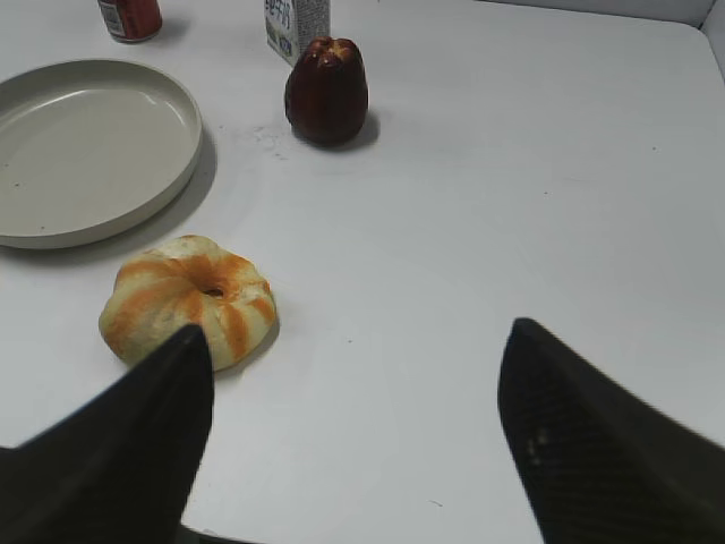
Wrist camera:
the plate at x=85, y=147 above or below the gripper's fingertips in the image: above
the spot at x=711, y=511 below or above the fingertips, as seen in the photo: below
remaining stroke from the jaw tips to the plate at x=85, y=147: 0.379 m
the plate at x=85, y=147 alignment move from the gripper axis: left 0.227 m; down 0.044 m
